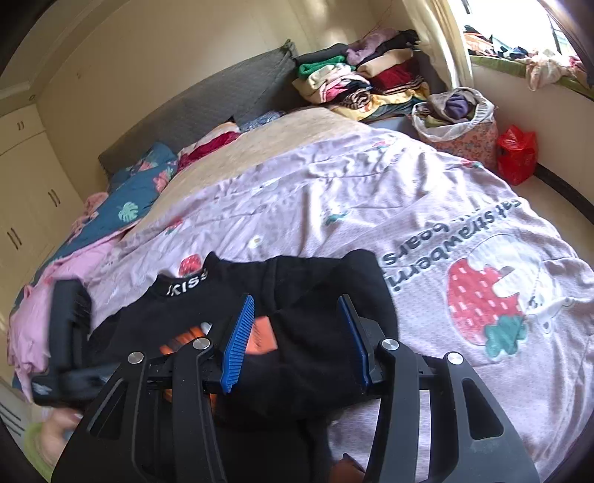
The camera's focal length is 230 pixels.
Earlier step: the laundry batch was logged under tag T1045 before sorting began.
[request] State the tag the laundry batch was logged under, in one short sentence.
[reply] The laundry batch was logged under tag T1045.
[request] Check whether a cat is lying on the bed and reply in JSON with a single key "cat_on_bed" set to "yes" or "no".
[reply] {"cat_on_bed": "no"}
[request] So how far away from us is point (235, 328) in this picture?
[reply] 0.088 m or so.
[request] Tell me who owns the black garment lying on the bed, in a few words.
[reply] Can't tell from the photo.
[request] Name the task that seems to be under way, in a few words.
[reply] Folding clothes on a bed.
